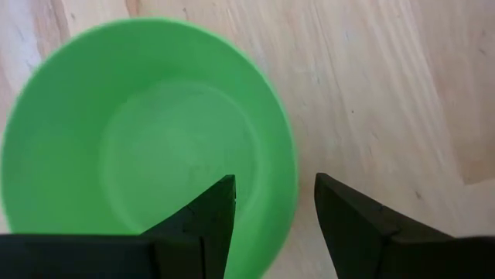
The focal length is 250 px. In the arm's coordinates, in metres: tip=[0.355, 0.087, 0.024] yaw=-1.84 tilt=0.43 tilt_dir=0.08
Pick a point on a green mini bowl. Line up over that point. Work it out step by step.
Green mini bowl: pixel (148, 115)
Spot straight below the gripper: (273, 182)
Offset right in the picture ≈ -0.069 m
Offset up in the picture ≈ 0.034 m
Picture right, in the arm's axes = (cos(yaw), sin(yaw)) = (cos(-1.84), sin(-1.84)) = (-0.266, -0.964)
Picture up, in the arm's axes = (-sin(yaw), cos(yaw)) = (0.964, -0.266)
Move = offset right × picture right + offset up × picture up = -0.069 × (-0.266, -0.964) + 0.034 × (0.964, -0.266) = (0.051, 0.057) m
Target = tip + move = (0.355, 0.087) + (0.051, 0.057) = (0.406, 0.144) m
Length of the move = √(0.051² + 0.057²) = 0.076 m
Lined up already (within 0.02 m)? 0.076 ≥ 0.02, so no
